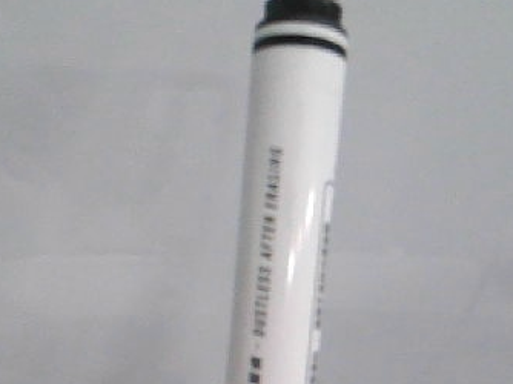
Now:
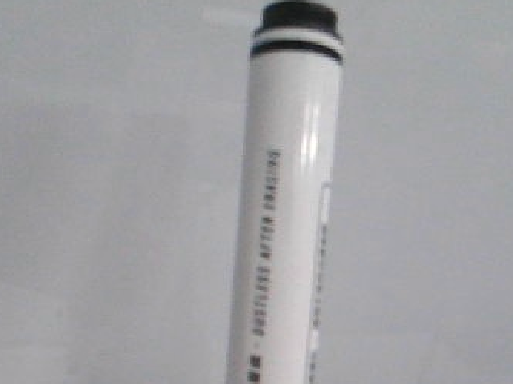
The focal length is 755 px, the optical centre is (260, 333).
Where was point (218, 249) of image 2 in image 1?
[351, 363]
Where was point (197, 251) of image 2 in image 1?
[335, 366]
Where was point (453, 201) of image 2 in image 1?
out of view
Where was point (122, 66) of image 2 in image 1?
hidden
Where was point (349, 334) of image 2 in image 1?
out of view
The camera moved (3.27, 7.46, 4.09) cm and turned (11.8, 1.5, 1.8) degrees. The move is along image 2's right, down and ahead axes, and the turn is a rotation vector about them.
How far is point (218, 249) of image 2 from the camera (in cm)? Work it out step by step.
In image 1: (351, 363)
Lens distortion: small
Without the rotation = (351, 363) rotated by (-11.8, -1.5, -1.8) degrees = (337, 519)
Shift in y = 519 - 249 = 270 px
Pixels from centre = 519 - 333 = 186 px
Depth = (focal length × move down - pixels from centre × move ahead) / shift = (755 × 7.46 - 186 × 4.09) / 270 = (5632.3 - 760.74) / 270 = 4871.56 / 270 = 18.0 cm
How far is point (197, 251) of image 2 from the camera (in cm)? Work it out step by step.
In image 1: (335, 366)
Lens distortion: small
Without the rotation = (335, 366) rotated by (-11.8, -1.5, -1.8) degrees = (321, 523)
Shift in y = 523 - 251 = 272 px
Pixels from centre = 523 - 333 = 190 px
Depth = (focal length × move down - pixels from centre × move ahead) / shift = (755 × 7.46 - 190 × 4.09) / 272 = (5632.3 - 777.1) / 272 = 4855.2 / 272 = 17.8 cm
